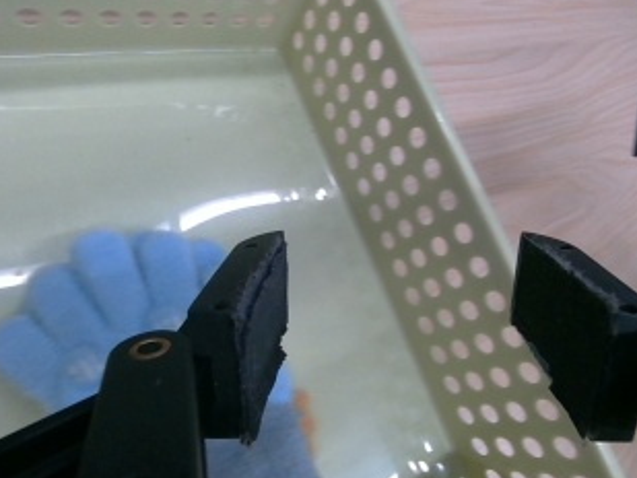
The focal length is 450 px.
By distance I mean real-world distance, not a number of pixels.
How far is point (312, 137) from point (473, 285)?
12.4cm

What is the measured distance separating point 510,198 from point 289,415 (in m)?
0.215

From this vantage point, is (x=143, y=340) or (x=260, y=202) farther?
(x=260, y=202)

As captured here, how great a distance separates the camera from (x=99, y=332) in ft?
0.540

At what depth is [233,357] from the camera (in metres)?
0.071

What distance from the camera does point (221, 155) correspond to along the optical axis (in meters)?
0.228

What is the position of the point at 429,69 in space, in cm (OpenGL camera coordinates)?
(8.0, 12.3, -31.4)

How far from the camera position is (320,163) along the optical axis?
247 mm

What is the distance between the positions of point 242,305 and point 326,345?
149 millimetres

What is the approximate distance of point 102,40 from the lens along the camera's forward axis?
0.701ft

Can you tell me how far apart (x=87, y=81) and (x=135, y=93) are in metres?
0.020

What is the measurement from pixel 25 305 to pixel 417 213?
0.160 meters

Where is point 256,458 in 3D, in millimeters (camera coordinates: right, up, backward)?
(-21, -78, -160)

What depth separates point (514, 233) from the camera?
0.948 ft

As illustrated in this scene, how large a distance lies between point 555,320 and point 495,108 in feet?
0.940

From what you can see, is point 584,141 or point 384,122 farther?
point 584,141

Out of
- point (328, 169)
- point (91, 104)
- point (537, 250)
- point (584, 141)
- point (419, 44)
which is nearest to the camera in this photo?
point (537, 250)

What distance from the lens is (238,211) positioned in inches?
8.73

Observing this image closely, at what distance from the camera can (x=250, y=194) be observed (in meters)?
0.227

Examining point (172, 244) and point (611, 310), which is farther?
point (172, 244)

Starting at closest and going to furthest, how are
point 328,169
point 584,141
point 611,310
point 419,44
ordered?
point 611,310 < point 328,169 < point 419,44 < point 584,141

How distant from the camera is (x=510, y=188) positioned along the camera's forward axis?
0.303 m

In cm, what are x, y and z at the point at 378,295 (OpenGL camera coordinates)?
(3.2, -3.0, -23.2)
